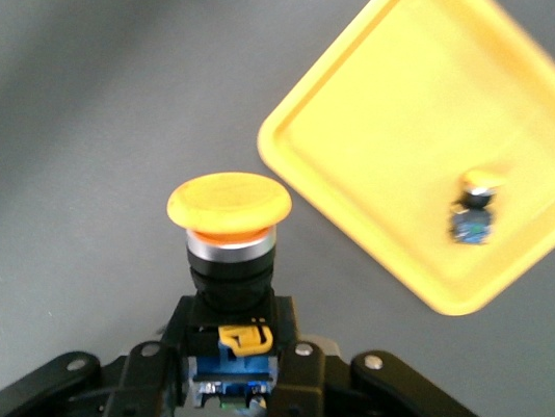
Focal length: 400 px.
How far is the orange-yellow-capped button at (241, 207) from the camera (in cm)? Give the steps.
True span ≈ 4.0 cm
Endpoints: (167, 207), (290, 207)
Span in pixels = 290 − 167 = 123 px
Depth = focal length × true span ÷ span in pixels = 400 × 4.0 ÷ 123 = 13.0 cm
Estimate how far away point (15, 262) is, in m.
0.54
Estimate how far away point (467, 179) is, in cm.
45.5
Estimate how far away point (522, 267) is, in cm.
45.7
